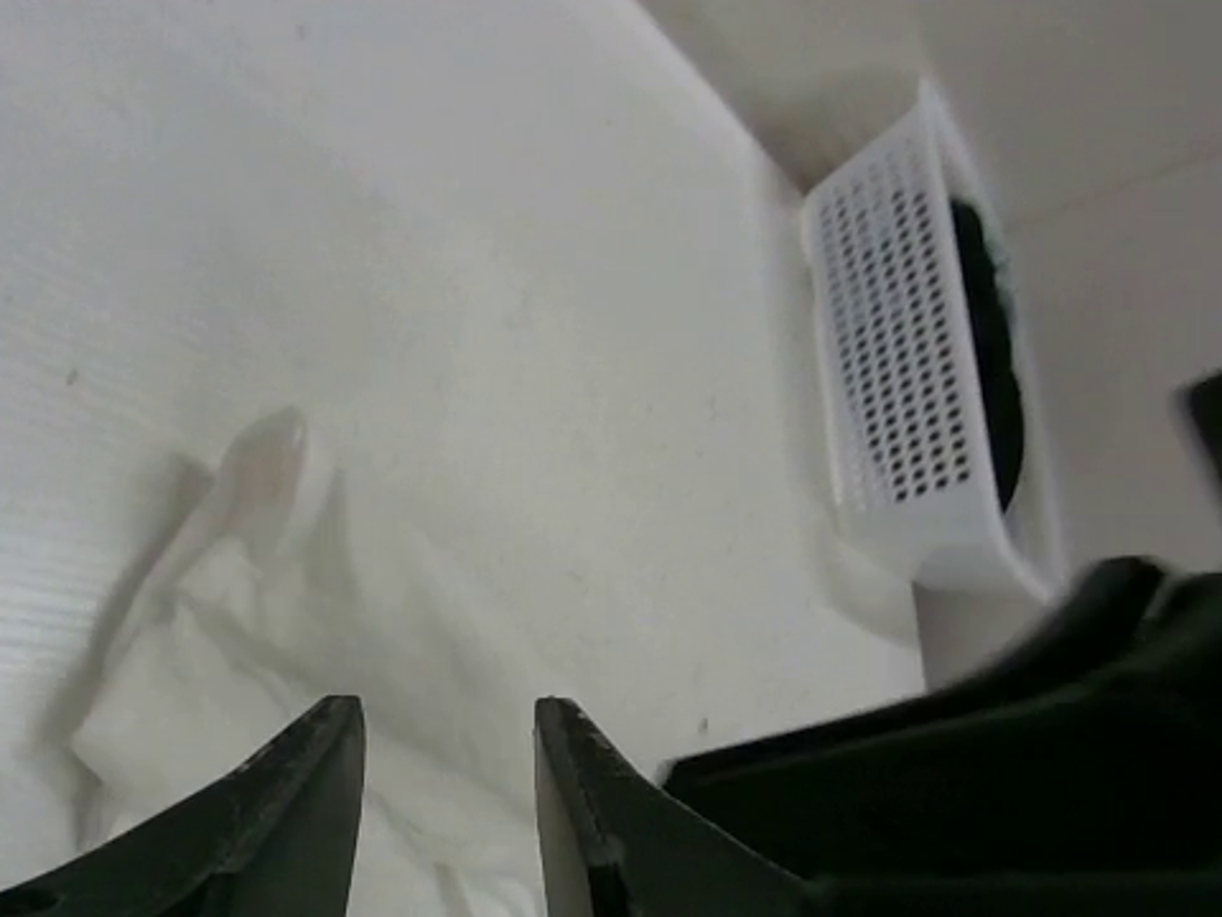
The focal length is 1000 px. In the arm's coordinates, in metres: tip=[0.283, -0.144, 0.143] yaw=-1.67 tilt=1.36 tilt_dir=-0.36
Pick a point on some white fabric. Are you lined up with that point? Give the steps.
White fabric: at (299, 589)
Going straight down, the gripper lands at: (25, 808)
Offset right in the image ≈ 0.062 m
Offset up in the image ≈ 0.067 m
Image right, in the arm's axes = (cos(yaw), sin(yaw)) = (cos(-1.67), sin(-1.67)) = (-0.099, -0.995)
Image up, in the arm's axes = (-sin(yaw), cos(yaw)) = (0.995, -0.099)
Move = offset right × image right + offset up × image up = 0.062 × (-0.099, -0.995) + 0.067 × (0.995, -0.099) = (0.061, -0.068) m
Target = tip + move = (0.283, -0.144) + (0.061, -0.068) = (0.344, -0.212) m
Length of the move = √(0.061² + (-0.068)²) = 0.091 m
Lined up (within 0.02 m)? 0.091 ≥ 0.02, so no
